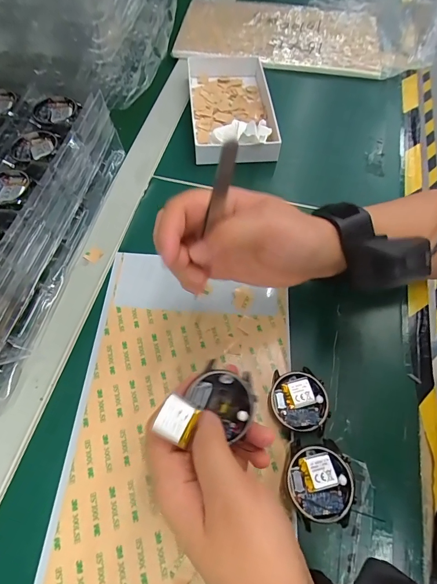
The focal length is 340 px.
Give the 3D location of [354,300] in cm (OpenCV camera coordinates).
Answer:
(12.2, 0.8, 30.6)

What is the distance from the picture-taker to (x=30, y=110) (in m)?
0.359

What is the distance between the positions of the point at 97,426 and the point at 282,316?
0.179 m

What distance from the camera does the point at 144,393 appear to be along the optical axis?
27.7 cm

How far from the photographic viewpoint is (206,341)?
0.298 meters

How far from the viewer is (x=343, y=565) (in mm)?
225

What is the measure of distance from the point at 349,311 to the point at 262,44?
1.419ft

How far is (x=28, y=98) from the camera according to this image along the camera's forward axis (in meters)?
0.373

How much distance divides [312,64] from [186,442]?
1.726 ft

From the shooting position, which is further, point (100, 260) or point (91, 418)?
point (100, 260)

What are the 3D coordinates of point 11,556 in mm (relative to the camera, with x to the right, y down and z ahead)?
(-143, 182, 235)

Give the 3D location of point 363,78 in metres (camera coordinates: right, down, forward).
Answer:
(0.209, -0.307, 0.489)

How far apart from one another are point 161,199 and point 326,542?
336 mm

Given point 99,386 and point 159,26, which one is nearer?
point 99,386

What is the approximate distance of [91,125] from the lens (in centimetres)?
36.2

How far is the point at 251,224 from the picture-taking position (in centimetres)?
21.2

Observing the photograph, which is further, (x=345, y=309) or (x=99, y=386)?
(x=345, y=309)

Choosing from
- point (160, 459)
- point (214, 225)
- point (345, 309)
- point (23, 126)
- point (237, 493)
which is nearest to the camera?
point (237, 493)

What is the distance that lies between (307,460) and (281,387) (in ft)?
0.181

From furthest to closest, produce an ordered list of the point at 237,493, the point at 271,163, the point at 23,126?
the point at 271,163 → the point at 23,126 → the point at 237,493

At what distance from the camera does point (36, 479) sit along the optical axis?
253mm

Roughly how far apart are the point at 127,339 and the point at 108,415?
64 millimetres

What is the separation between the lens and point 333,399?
0.902ft
